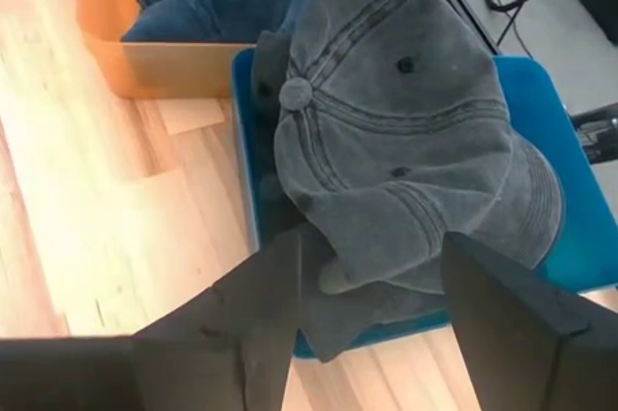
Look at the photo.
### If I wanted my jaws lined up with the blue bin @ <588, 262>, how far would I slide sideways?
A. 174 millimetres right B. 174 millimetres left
A

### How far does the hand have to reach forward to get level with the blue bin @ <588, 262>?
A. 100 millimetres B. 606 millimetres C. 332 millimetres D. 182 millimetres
D

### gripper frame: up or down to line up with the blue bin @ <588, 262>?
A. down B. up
A

